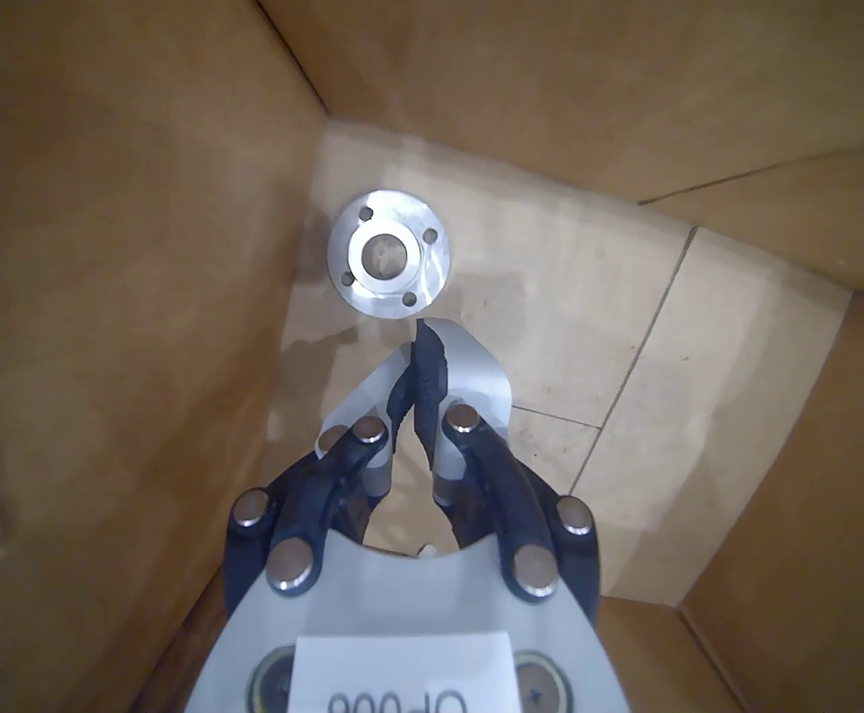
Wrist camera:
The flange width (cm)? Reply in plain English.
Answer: Measured across, the flange comes to 5.7 cm.
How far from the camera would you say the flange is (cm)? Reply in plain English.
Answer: The camera depth at the flange is 15.4 cm.
